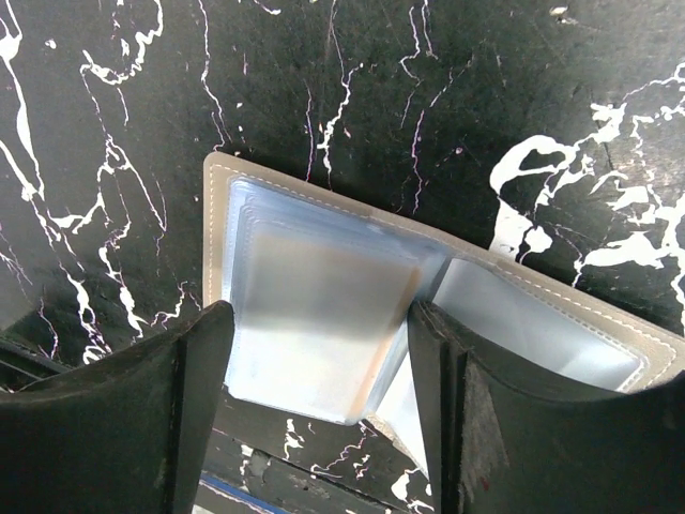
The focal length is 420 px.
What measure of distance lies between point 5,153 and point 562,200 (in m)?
0.22

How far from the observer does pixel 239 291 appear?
0.15 metres

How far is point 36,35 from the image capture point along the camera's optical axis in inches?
5.71

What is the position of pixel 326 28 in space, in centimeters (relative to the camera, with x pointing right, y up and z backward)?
(-0.4, 6.2, -11.2)

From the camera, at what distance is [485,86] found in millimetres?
107

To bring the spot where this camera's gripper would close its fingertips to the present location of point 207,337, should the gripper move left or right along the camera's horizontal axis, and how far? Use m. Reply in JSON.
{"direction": "left", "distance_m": 0.030}

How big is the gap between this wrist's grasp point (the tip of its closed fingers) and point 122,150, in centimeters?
9.8

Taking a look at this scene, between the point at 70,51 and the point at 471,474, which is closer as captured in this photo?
the point at 471,474

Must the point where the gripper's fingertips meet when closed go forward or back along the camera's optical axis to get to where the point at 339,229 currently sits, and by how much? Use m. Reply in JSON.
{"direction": "back", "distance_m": 0.018}

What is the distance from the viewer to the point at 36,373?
300 mm

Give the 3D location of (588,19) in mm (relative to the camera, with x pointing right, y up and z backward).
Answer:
(55, 54, -93)

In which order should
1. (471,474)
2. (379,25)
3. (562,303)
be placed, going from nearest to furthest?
(471,474) → (379,25) → (562,303)

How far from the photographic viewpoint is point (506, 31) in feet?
0.33

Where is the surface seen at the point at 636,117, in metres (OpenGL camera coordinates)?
(0.070, 0.034, -0.100)

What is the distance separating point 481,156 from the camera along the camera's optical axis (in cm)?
11.7

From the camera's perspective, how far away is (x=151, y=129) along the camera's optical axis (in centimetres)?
15.0

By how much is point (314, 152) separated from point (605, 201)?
0.278ft

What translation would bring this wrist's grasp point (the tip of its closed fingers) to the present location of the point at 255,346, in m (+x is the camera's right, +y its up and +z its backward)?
(-0.025, -0.015, -0.009)

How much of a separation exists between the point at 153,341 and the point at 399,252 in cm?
7.3

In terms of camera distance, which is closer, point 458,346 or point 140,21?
point 458,346

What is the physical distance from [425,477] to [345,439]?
4.4 centimetres

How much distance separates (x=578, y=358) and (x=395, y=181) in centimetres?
8.0

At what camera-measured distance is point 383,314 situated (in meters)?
0.14

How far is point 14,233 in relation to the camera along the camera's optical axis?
21.7cm

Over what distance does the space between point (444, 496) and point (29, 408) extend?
0.09 metres

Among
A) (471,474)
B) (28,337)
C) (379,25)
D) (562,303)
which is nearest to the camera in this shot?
(471,474)
